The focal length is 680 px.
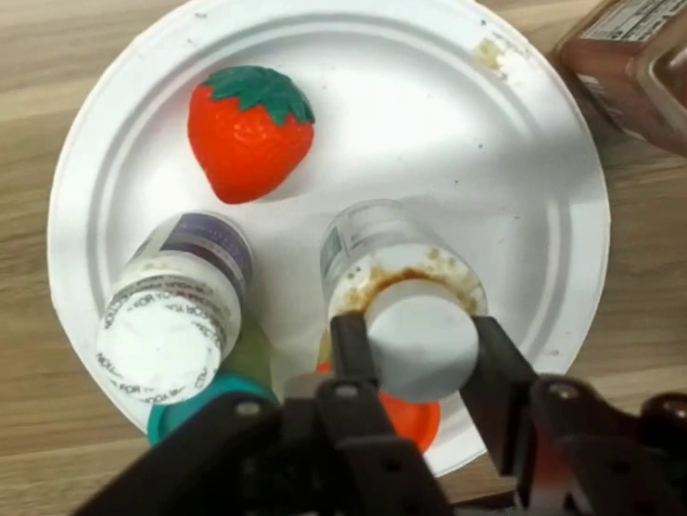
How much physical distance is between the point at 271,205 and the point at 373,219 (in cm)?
7.1

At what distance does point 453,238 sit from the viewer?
28.4 centimetres

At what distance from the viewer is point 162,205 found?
274 millimetres

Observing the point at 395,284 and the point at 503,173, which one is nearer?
the point at 395,284

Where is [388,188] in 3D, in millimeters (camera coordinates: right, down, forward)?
(17, -28, 276)

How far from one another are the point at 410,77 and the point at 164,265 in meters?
0.12

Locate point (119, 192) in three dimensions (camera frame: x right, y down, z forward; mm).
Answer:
(-88, -26, 260)

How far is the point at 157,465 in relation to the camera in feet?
0.34

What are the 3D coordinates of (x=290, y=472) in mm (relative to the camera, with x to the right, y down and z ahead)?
(-9, 38, 118)

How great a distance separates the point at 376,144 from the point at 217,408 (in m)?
0.17

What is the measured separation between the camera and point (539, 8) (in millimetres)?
258

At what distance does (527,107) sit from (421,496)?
7.40 inches

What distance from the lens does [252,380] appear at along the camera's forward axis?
0.795 ft

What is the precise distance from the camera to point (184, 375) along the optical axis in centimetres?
20.7

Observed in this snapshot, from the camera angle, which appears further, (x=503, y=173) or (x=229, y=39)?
(x=503, y=173)

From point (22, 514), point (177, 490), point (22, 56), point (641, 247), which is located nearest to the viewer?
point (177, 490)

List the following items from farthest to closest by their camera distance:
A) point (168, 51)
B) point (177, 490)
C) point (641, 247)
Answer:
point (641, 247) > point (168, 51) > point (177, 490)

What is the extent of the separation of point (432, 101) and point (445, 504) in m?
0.20

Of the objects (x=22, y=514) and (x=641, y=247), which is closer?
(x=641, y=247)

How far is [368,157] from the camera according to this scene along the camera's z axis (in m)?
0.27

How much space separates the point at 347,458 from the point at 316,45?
185 mm

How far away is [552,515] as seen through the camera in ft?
0.34

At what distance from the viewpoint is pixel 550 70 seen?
0.25 metres
